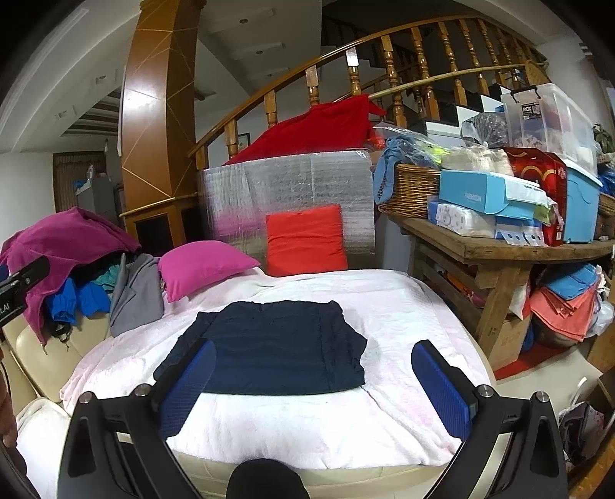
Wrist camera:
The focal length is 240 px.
What's the range from the camera to the spot at column 454, row 131? (Unit: m) No need to be exact. Answer: I'd estimate 1.09 metres.
How far back from the lens is the spot at column 248, row 138? (Unit: m) No need to be exact. Answer: Maybe 4.13 metres.
Give me the depth of the spot at column 191, row 426. (Unit: m) No need to be exact. Answer: Looks like 0.36 metres.
How far does the spot at column 375, row 152 lie from the point of view of this shot? (Unit: m) No need to be exact. Answer: It's about 0.90 metres away.
